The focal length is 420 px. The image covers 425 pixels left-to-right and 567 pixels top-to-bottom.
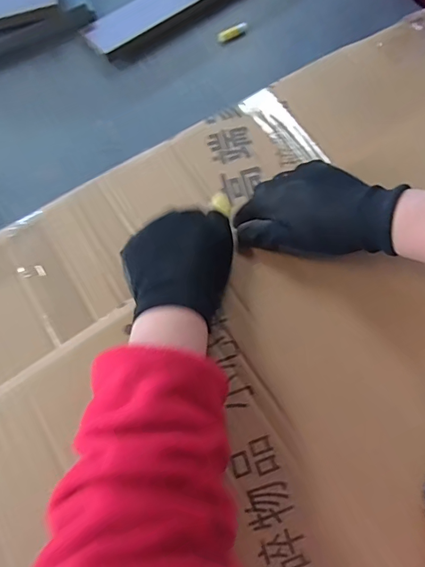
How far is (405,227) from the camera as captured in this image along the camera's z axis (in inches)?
11.86

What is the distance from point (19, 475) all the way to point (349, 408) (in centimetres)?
26.3

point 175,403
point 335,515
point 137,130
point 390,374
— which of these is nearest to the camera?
point 175,403

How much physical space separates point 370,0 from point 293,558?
86.3 centimetres

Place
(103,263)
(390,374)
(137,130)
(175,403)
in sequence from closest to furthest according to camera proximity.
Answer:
1. (175,403)
2. (390,374)
3. (103,263)
4. (137,130)

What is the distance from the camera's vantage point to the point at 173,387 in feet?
0.88

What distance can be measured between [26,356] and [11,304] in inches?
2.41

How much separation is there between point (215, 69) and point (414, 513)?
670mm

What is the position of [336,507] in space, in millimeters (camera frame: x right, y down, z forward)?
(93, 167, 310)

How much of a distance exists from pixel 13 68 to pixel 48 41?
74 mm

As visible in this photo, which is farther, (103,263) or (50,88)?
(50,88)

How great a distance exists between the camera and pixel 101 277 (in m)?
0.46

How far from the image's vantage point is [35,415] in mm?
353

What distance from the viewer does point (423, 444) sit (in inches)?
12.68

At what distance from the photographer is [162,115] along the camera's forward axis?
26.77 inches

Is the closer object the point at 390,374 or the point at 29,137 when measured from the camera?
the point at 390,374

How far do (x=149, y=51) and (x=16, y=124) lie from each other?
25.2cm

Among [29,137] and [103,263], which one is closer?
[103,263]

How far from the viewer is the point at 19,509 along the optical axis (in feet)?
1.07

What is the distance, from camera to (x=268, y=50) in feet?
2.29

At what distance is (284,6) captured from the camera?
0.73 m

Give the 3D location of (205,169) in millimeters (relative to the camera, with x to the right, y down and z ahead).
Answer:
(-8, -133, 487)

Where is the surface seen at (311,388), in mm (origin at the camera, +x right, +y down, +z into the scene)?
(82, 86, 341)
